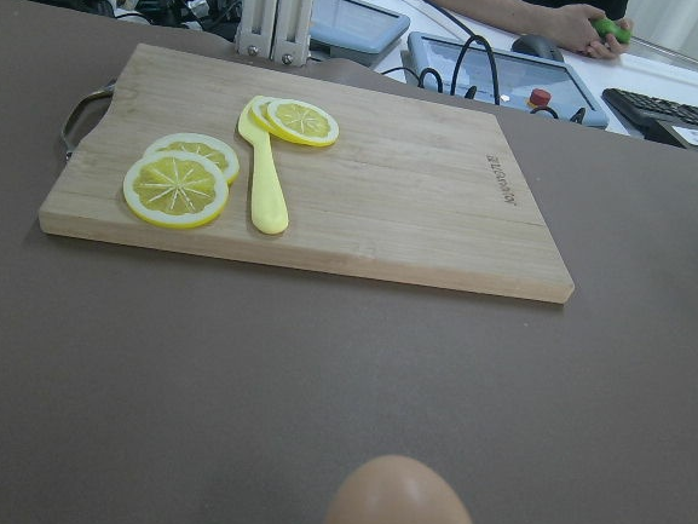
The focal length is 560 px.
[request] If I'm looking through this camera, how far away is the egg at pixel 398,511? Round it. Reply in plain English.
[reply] As far as I can tell, the egg at pixel 398,511 is 15 cm from the camera.
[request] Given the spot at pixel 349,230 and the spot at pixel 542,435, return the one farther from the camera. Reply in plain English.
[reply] From the camera's viewpoint, the farther of the spot at pixel 349,230 and the spot at pixel 542,435 is the spot at pixel 349,230.
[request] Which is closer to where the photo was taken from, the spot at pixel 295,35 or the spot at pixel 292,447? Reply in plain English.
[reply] Comparing how far the spot at pixel 295,35 and the spot at pixel 292,447 are from the camera, the nearer is the spot at pixel 292,447.
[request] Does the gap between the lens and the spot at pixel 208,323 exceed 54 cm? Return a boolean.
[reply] false
